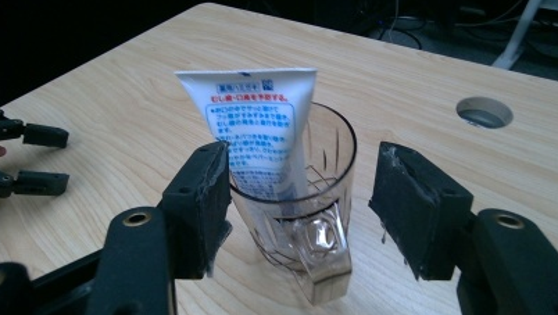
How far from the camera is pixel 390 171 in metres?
0.09

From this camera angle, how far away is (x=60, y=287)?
62mm

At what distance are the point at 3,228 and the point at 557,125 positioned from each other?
1.734ft

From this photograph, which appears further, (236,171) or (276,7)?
(276,7)

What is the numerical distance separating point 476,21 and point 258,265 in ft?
6.43

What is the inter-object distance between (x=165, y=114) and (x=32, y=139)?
0.474ft

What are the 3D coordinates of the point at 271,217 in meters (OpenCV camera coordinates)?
(-0.004, 0.030, 0.154)

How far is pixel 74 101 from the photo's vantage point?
1.391ft

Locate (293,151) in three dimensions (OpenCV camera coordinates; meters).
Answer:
(0.007, -0.003, 0.142)

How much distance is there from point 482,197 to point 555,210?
48 mm

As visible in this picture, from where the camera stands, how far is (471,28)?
63.19 inches

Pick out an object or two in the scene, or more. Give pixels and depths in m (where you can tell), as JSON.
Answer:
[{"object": "tube", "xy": [258, 129], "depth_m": 0.137}, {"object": "glass mug", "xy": [306, 196]}]

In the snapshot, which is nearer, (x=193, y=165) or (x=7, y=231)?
(x=193, y=165)

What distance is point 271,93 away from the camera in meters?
0.13

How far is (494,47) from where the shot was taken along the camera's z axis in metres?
1.47

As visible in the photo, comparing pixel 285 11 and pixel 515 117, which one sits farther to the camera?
pixel 285 11

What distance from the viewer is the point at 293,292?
21.1cm

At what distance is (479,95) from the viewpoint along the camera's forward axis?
1.047 ft
